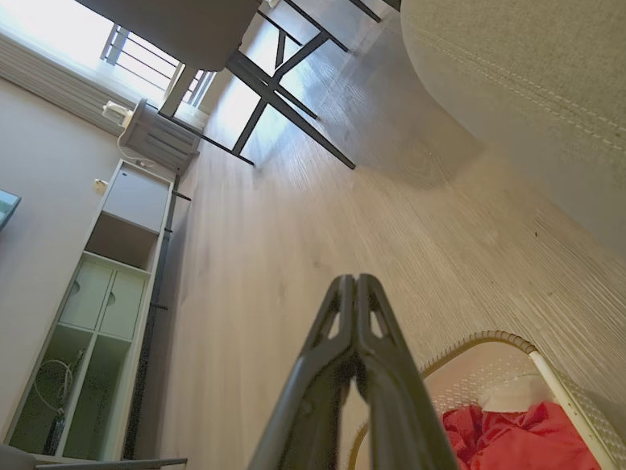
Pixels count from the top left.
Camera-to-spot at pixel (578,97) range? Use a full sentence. The picture puts the spot at pixel (578,97) at a depth of 0.20 m.
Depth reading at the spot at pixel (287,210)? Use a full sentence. The spot at pixel (287,210) appears at a camera distance of 1.41 m.
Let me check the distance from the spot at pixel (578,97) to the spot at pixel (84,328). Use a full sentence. The distance of the spot at pixel (578,97) from the spot at pixel (84,328) is about 2.01 m.
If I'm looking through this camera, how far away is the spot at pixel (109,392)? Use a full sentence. The spot at pixel (109,392) is at a depth of 1.88 m.
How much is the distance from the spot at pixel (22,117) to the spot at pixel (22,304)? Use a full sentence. Going straight from the spot at pixel (22,117) to the spot at pixel (22,304) covers 1.98 m.
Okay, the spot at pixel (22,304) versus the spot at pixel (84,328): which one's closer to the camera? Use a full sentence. In the comparison between the spot at pixel (22,304) and the spot at pixel (84,328), the closer to the camera is the spot at pixel (84,328).
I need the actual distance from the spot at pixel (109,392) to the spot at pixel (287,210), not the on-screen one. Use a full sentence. The straight-line distance between the spot at pixel (109,392) and the spot at pixel (287,210) is 1.23 m.
